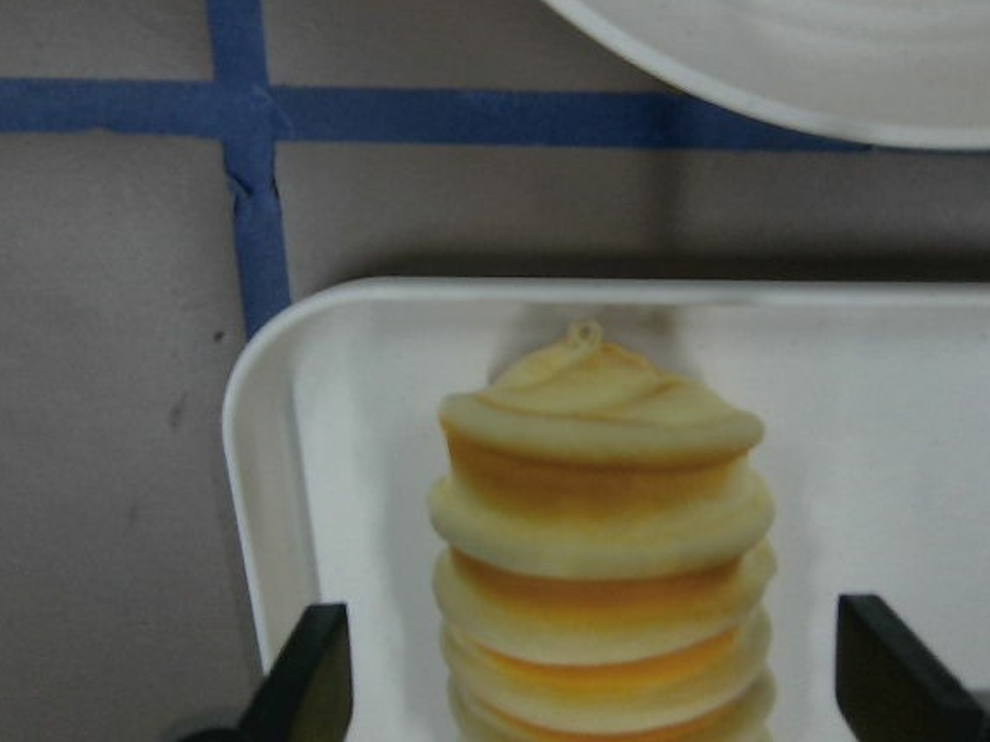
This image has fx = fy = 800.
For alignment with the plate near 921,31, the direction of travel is right.
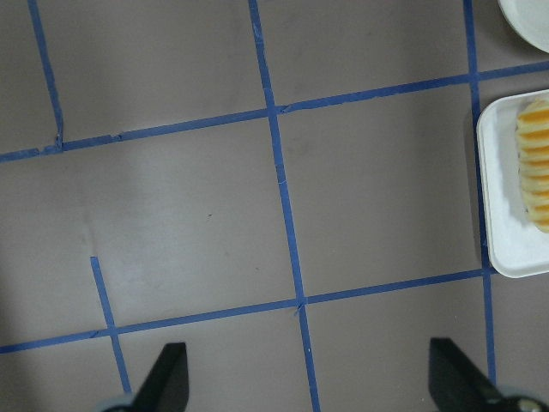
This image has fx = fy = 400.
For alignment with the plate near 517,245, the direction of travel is right.
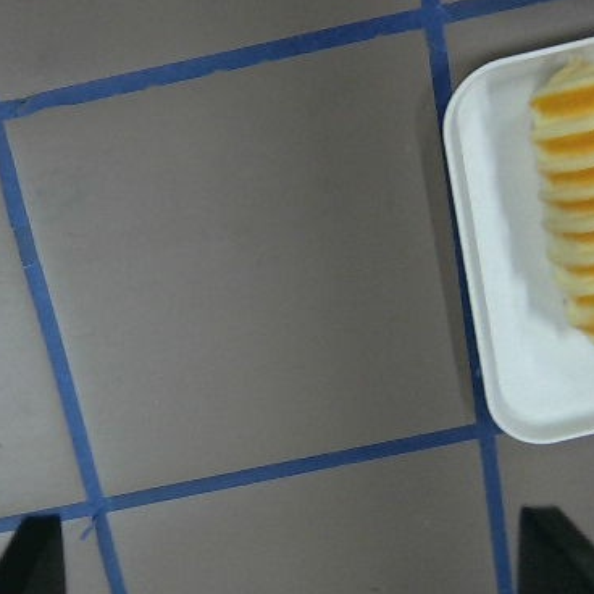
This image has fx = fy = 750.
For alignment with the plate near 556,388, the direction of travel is right.
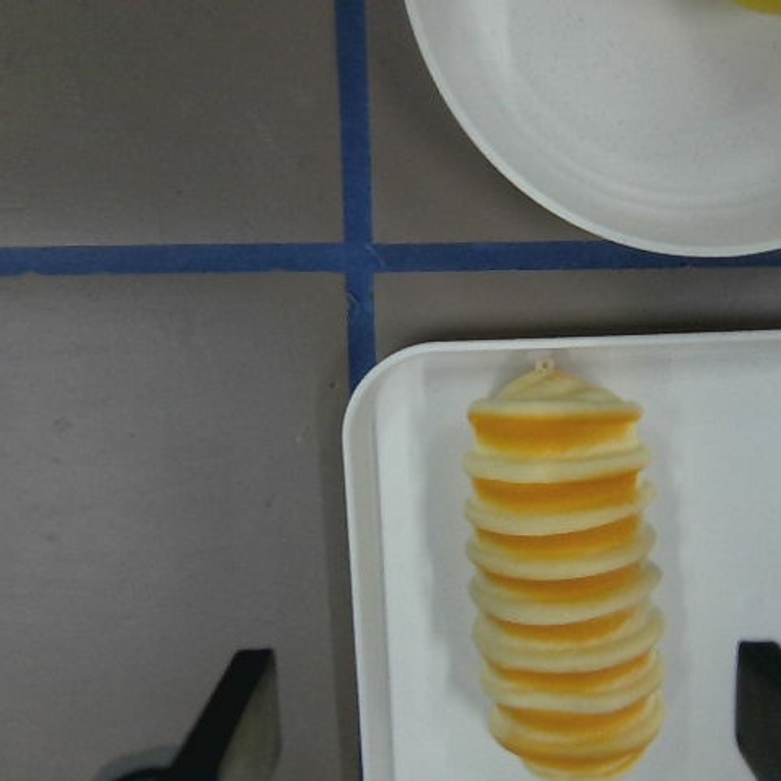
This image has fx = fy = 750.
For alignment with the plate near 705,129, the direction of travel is right.
